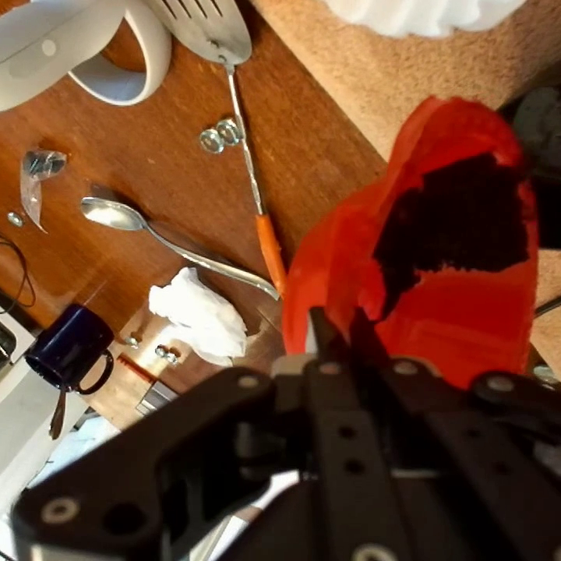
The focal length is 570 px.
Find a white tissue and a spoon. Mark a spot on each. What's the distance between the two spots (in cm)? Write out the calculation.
White tissue: pixel (209, 326), depth ≈ 59.4 cm
Spoon: pixel (104, 211), depth ≈ 54.7 cm
Gap in the image plane ≈ 15.0 cm
Depth gap = 59.4 - 54.7 = 4.7 cm
Total distance = √(gap in the image plane² + depth gap²) = √(15.0² + 4.7²) = 15.7 cm
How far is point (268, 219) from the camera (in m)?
0.440
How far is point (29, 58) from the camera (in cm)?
31.7
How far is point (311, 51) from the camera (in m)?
0.313
